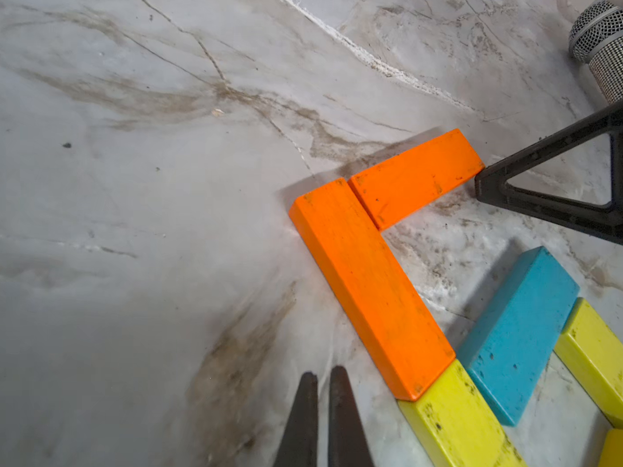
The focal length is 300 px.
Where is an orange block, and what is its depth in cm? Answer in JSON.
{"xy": [405, 341], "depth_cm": 12.1}
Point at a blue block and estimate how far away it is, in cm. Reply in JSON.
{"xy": [508, 345], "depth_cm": 13.6}
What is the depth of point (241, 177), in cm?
14.1
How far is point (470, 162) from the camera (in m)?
0.176
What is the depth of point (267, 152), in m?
0.151
